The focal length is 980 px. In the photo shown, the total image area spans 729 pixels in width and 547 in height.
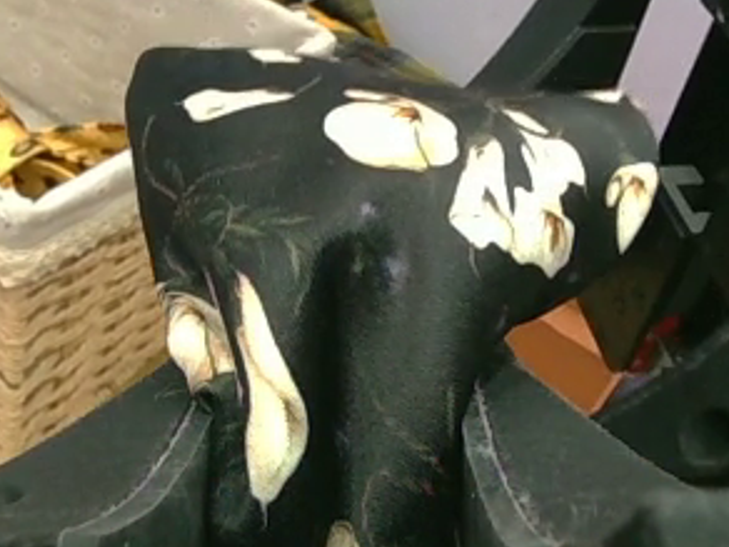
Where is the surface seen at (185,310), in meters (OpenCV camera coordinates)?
(-0.018, 0.004, 0.102)

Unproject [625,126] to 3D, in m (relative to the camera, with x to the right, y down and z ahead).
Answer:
(0.034, -0.019, 0.126)

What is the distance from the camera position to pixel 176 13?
2.018ft

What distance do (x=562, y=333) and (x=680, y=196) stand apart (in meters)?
0.428

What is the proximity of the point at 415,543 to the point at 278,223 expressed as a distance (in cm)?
3.4

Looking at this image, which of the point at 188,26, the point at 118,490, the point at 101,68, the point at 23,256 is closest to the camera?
the point at 118,490

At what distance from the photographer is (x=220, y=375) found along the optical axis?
103 millimetres

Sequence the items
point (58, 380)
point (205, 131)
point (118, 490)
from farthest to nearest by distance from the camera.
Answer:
point (58, 380) → point (205, 131) → point (118, 490)

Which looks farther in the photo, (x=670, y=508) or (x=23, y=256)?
(x=23, y=256)

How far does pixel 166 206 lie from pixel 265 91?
0.057ft

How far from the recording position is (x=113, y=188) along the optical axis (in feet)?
1.446

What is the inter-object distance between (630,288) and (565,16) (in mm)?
65

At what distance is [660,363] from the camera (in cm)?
23.0

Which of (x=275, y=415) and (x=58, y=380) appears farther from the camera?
(x=58, y=380)

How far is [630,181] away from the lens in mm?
122

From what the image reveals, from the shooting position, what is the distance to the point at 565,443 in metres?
0.088

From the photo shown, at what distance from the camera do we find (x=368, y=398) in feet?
0.314

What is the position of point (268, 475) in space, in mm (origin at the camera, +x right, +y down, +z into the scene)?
(-9, 19, 94)

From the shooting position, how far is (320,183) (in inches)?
3.97

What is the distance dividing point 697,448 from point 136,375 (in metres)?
0.466

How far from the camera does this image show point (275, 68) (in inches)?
4.57

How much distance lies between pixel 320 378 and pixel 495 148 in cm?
3.4

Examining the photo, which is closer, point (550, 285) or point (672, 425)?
point (550, 285)
